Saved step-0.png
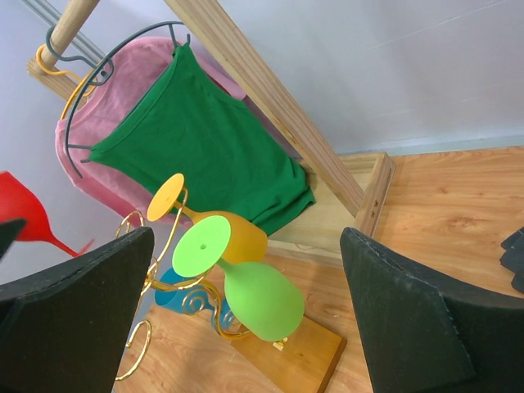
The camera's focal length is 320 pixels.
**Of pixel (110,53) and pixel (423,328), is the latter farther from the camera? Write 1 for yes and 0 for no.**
0

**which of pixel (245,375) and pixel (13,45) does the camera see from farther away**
Pixel (13,45)

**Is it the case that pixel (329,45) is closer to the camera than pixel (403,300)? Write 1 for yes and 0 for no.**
0

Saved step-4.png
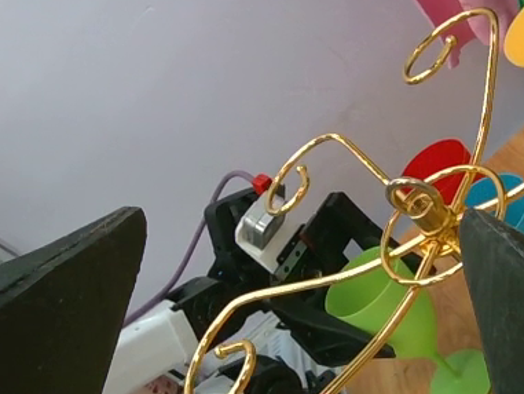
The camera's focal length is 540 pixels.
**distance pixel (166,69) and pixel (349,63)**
25.7 centimeters

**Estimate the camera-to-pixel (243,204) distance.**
56.8 centimeters

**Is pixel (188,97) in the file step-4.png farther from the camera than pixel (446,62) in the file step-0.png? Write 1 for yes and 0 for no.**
1

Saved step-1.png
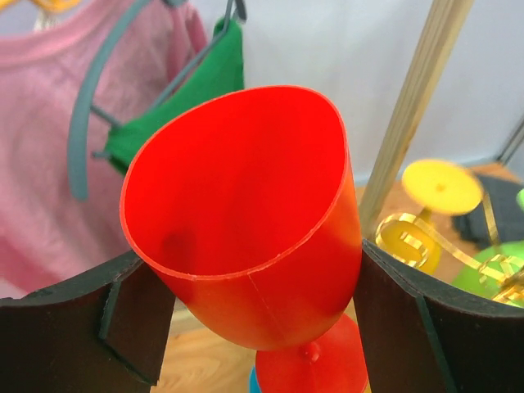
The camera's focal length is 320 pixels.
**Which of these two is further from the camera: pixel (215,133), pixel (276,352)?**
Pixel (276,352)

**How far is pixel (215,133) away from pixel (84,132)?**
13.8 centimeters

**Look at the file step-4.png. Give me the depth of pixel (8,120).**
78.9 centimeters

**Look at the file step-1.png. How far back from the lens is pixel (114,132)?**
26.1 centimeters

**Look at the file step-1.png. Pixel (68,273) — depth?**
32.6 centimeters

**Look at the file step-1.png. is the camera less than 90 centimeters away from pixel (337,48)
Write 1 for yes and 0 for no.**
1

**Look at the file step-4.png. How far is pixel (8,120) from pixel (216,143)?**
29.1 centimeters

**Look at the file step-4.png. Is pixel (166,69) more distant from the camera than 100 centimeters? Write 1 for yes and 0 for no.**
0

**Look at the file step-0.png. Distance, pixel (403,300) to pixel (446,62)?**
53.3 centimeters

